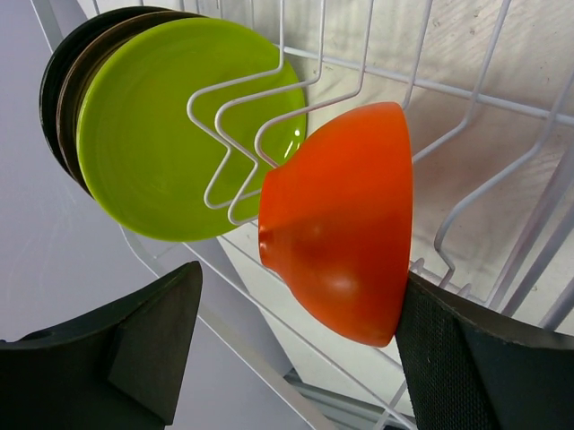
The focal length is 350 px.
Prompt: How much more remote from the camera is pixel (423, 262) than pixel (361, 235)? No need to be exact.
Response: ~0.12 meters

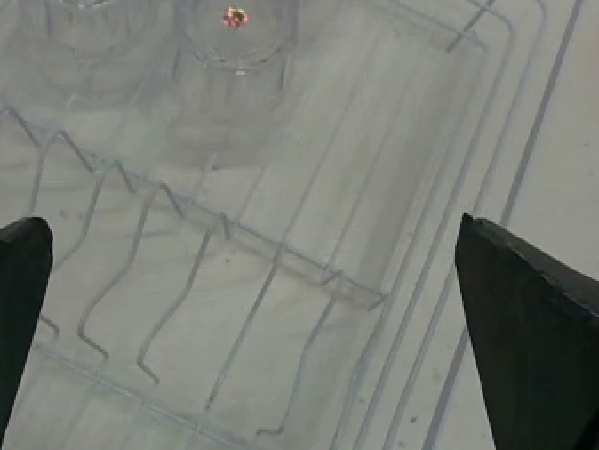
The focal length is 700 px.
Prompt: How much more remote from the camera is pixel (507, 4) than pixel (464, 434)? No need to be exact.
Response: ~0.08 meters

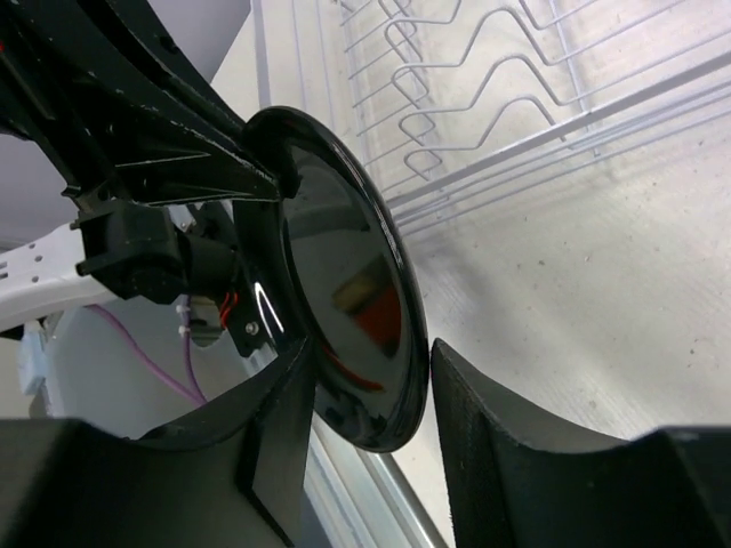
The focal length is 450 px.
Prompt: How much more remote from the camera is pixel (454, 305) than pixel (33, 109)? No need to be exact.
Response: ~0.15 meters

